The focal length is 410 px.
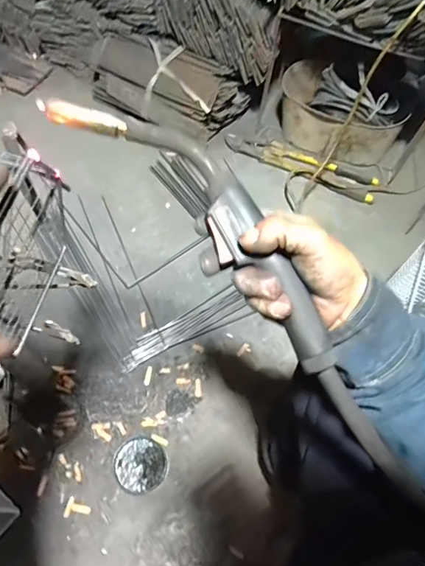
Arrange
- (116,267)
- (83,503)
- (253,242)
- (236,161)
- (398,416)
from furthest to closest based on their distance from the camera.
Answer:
1. (236,161)
2. (116,267)
3. (83,503)
4. (398,416)
5. (253,242)

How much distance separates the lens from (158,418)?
80.5 centimetres

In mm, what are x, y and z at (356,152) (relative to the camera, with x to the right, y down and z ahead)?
(371, -337, 1068)

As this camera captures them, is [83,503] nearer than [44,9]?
Yes

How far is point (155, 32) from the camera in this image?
103.8 cm

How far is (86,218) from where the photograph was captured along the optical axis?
1017mm

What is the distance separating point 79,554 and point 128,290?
1.669 ft

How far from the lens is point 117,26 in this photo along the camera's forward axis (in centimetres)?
106.3

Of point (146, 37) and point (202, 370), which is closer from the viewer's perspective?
point (202, 370)

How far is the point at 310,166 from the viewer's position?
3.589 ft

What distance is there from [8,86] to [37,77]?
84 mm

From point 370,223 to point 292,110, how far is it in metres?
0.35

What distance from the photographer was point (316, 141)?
1.09 m

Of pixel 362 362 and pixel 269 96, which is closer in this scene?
pixel 362 362

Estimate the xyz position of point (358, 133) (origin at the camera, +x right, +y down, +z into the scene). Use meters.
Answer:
(0.353, -0.360, 1.001)

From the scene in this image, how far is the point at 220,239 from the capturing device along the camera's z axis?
11.95 inches

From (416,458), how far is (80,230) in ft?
2.87

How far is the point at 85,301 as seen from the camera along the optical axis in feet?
3.03

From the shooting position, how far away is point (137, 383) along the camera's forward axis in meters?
0.85

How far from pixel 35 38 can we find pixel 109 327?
0.86 meters

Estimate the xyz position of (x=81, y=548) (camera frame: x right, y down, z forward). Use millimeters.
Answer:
(-226, 458, 704)

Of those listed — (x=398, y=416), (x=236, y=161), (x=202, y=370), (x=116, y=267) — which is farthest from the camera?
(x=236, y=161)

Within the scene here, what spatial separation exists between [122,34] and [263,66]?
37.4 cm
